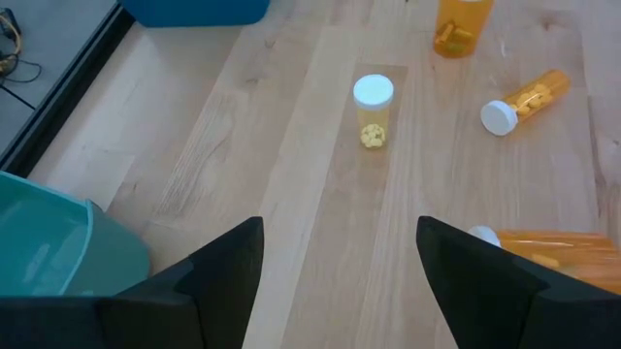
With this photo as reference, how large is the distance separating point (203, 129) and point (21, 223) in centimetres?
18.3

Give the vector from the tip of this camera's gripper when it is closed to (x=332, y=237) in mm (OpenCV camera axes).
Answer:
(4, 26, 122)

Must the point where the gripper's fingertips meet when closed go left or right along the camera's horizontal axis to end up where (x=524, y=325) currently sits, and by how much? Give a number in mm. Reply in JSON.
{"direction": "right", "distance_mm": 31}

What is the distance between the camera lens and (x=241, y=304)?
0.085 metres

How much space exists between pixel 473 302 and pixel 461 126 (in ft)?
0.680

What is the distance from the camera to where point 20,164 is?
30.8 centimetres

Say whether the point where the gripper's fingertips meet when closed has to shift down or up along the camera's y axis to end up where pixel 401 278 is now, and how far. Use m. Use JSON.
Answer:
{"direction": "down", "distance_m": 0.049}

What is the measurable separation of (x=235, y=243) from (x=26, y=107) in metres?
2.244

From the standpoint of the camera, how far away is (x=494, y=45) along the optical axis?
0.923 ft

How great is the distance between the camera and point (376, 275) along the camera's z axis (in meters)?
0.214

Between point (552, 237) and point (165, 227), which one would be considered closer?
point (552, 237)

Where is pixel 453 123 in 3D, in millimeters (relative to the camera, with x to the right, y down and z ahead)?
(114, -44, 254)

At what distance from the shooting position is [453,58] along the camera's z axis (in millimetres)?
283

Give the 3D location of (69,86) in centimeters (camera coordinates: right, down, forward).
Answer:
(-26.7, -9.9, 34.0)

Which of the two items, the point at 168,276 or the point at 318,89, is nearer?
the point at 168,276

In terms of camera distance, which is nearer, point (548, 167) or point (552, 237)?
point (552, 237)

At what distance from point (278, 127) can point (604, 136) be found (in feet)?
0.825

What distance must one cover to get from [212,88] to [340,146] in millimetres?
152

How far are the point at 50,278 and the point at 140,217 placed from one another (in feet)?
0.280

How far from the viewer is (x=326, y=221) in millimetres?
237

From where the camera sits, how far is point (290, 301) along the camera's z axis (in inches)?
8.53

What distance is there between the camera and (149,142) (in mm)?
304

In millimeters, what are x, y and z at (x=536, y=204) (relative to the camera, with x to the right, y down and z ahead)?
(155, 19, 216)

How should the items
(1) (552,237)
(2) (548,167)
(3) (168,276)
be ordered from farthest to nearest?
(2) (548,167) → (1) (552,237) → (3) (168,276)

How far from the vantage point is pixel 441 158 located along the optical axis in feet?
0.798

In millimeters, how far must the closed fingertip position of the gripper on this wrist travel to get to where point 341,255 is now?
121

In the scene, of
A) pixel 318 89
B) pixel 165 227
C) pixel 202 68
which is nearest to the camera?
pixel 165 227
